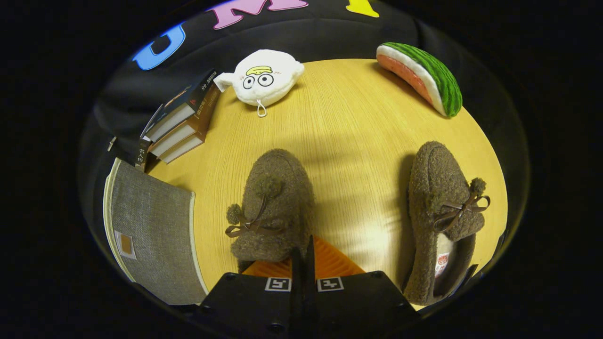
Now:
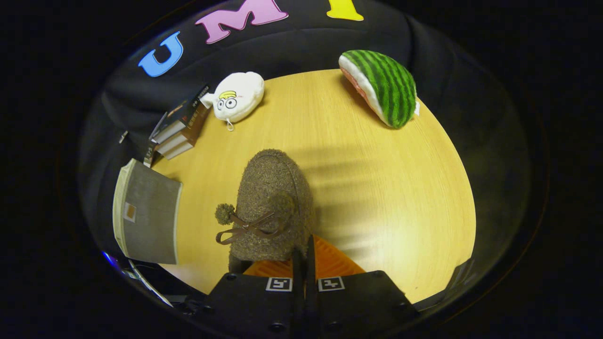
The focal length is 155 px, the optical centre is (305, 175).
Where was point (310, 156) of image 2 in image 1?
[392, 144]
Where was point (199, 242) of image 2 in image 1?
hidden
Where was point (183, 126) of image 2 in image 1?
[190, 113]
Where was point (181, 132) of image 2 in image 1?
[187, 121]
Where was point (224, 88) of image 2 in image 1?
[250, 64]
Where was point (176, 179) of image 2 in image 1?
[185, 186]
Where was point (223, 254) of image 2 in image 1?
hidden
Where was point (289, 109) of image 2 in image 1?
[337, 92]
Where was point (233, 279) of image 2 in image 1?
on the gripper
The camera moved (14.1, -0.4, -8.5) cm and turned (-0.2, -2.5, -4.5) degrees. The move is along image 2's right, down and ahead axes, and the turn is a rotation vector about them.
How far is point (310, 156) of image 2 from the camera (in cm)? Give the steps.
Match in image 1: (392, 144)
Lens distortion: too large to triangulate
Depth ≈ 28.8 cm
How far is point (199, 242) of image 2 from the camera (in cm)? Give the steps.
Match in image 1: hidden, so can't triangulate
Depth ≈ 26.2 cm
